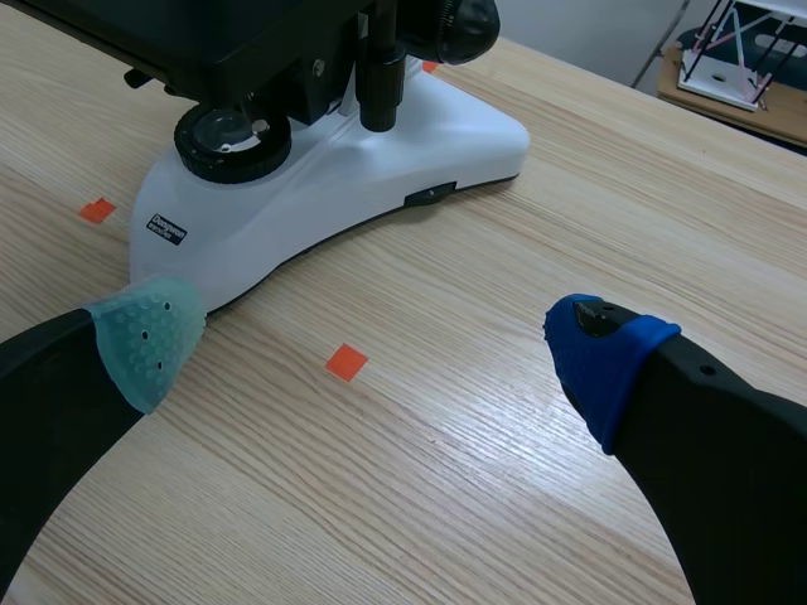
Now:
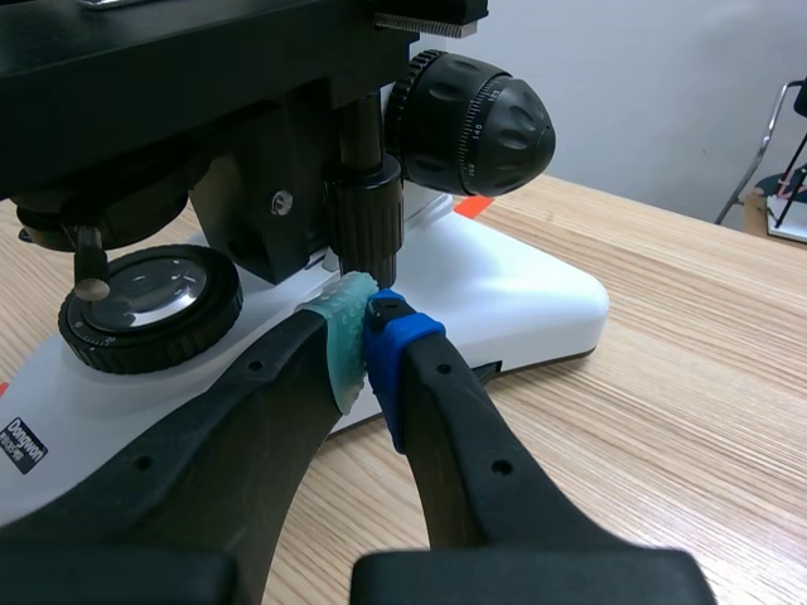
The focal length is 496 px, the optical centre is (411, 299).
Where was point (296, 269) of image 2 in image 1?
[322, 114]
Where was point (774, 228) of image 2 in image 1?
[683, 82]
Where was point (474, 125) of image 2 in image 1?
[448, 16]
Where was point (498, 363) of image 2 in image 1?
[454, 183]
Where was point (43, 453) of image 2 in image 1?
[184, 233]
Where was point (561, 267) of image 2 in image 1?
[498, 116]
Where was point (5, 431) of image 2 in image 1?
[151, 222]
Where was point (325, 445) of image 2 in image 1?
[340, 238]
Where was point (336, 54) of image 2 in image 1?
out of view
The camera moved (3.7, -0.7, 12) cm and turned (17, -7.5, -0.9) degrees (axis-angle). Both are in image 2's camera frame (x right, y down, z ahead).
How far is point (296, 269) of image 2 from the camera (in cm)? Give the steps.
Match in image 1: (322, 114)
Lens distortion: small
With the camera's turn undone = (322, 114) rotated by (-17, 7.5, 0.9) degrees = (393, 270)
Parallax in x = 393 - 296 = 97 px
Pixels from centre = 393 - 411 = -18 px
Depth = (focal length * move right - pixels from centre * move ahead) / parallax = (496 * 3.7 - (-18) * 12) / 97 = (1835.2 - (-216)) / 97 = 2051.2 / 97 = 21.1 cm
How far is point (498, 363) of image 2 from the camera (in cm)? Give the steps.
Match in image 1: (454, 183)
Lens distortion: small
With the camera's turn undone = (454, 183) rotated by (-17, 7.5, 0.9) degrees = (520, 333)
Parallax in y = 333 - 363 = -30 px
Pixels from centre = 333 - 299 = 34 px
Depth = (focal length * move down - pixels from centre * move ahead) / parallax = (496 * (-0.7) - 34 * 12) / (-30) = (-347.2 - 408) / (-30) = -755.2 / (-30) = 25.2 cm
